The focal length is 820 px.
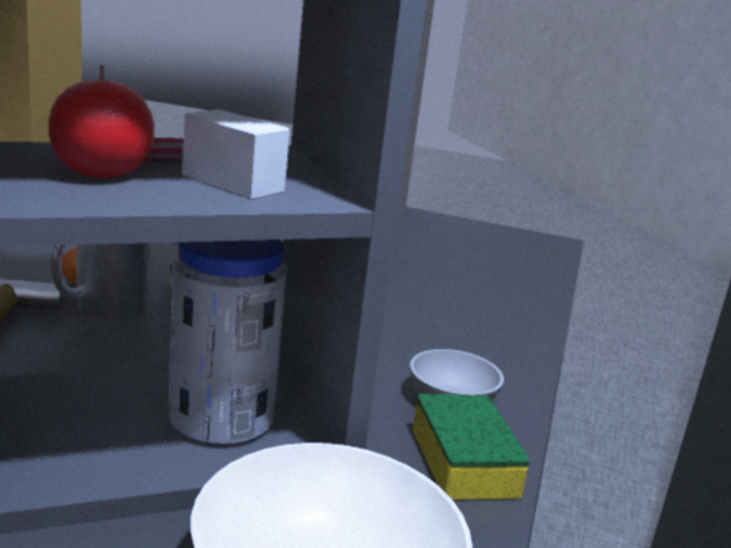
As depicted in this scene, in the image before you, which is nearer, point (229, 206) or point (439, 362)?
point (229, 206)

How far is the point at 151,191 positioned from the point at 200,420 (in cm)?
18.2

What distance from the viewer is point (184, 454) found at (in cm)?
60.4

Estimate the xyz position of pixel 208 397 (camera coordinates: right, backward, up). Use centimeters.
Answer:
(-11.5, -59.9, -9.1)

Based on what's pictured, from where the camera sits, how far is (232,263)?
564 mm

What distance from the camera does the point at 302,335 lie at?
0.684 meters

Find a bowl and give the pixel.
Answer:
(328, 532)

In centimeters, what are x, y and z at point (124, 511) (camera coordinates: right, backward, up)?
(-16.5, -55.5, -16.3)

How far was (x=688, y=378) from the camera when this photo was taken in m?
2.511

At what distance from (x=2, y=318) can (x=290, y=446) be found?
1.229 feet

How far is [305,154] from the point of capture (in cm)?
66.0

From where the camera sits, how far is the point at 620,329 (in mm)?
2795

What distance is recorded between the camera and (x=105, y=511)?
0.549 metres

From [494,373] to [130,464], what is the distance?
342 millimetres

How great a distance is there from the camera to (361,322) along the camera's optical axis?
568 millimetres

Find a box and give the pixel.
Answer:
(234,152)

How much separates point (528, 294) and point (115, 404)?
0.560 m
